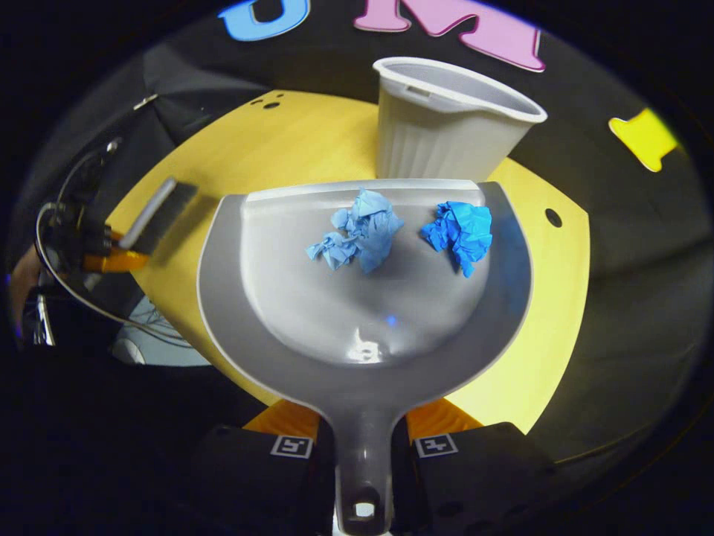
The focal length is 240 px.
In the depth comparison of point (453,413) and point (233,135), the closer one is point (453,413).
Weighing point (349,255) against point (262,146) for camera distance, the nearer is point (349,255).
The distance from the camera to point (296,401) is 4 inches.
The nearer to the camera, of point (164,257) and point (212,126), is point (164,257).
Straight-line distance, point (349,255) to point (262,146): 17 inches.
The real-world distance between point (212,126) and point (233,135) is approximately 6 inches.
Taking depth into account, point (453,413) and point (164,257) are 18 inches apart.
